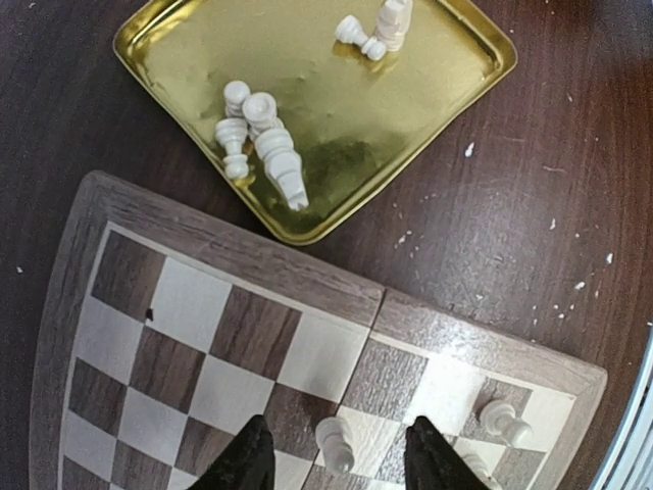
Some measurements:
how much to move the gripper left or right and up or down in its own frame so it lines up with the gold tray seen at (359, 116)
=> It's 0.9cm right and 8.3cm up.
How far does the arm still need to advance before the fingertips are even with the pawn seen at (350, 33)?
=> About 12.5cm along the axis.
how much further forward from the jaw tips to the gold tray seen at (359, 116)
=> Approximately 11.3cm.
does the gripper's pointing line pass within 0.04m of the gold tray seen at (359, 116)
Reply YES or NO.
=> NO
